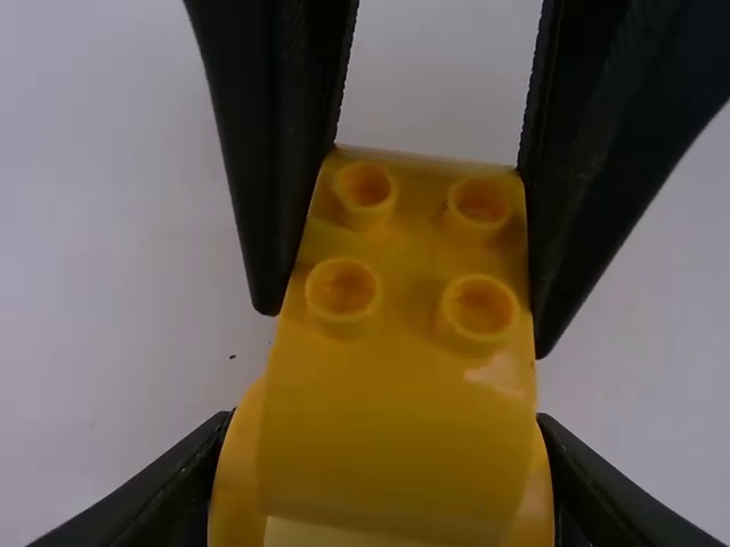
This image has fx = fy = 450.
Question: Please determine how far apart point 643,286 and point 625,369 are. Report lengths in centimetres.
Answer: 2.8 cm

Question: Please determine how far apart point 26,52 and point 576,154 are. Report lengths in centimetres.
Answer: 21.7 cm

Question: Please determine how far apart point 179,203 and point 118,123 are. Report lengths in centimetres.
Answer: 4.7 cm

